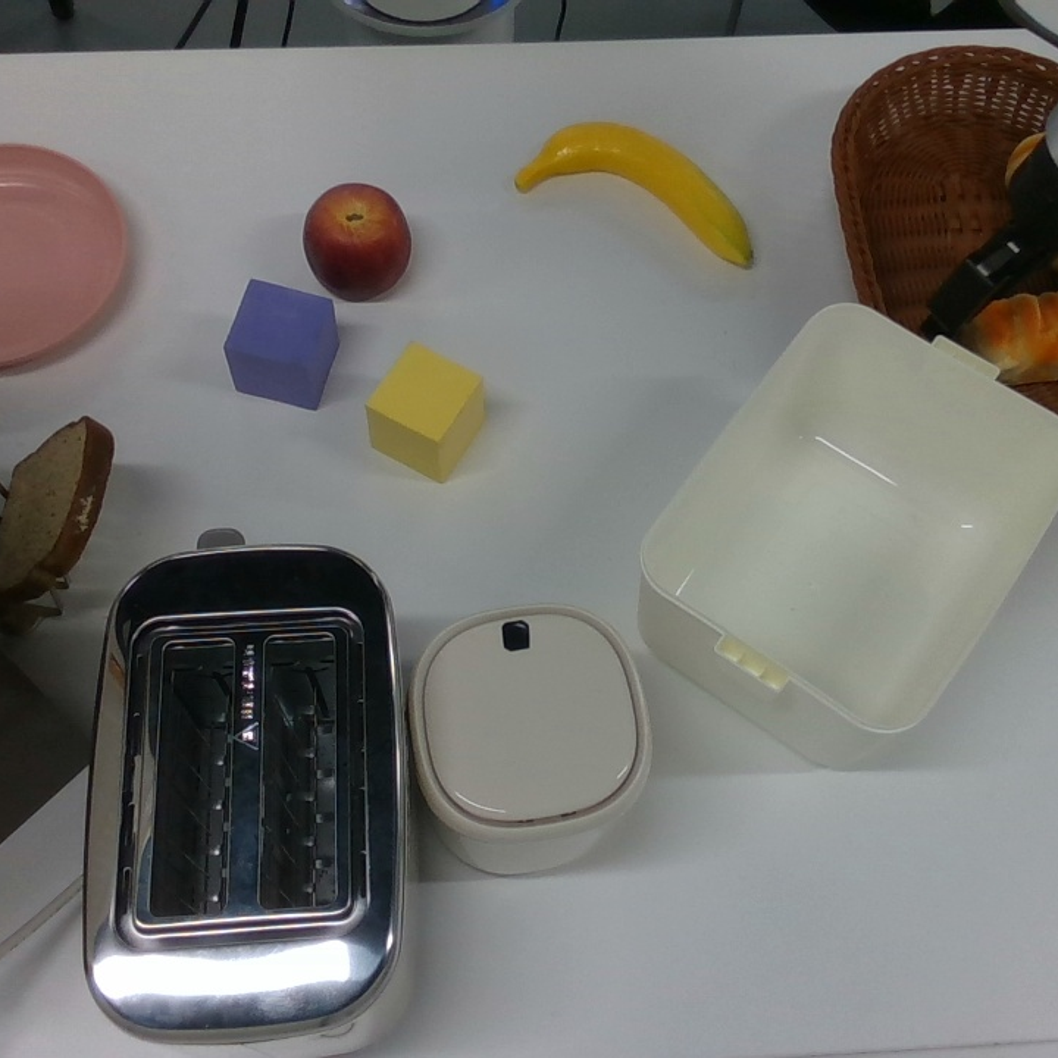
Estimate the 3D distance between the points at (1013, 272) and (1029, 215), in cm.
5.0
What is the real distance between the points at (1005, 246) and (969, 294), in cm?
3.9
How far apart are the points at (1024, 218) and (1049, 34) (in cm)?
13.4
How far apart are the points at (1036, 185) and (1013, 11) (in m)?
0.120
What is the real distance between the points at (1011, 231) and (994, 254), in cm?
1.8
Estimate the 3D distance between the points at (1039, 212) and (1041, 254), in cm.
5.2
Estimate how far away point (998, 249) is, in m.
0.847
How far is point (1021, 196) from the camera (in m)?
0.823
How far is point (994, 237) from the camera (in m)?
0.870
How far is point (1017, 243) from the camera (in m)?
0.839
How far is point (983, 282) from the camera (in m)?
0.838
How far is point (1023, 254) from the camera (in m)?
0.842
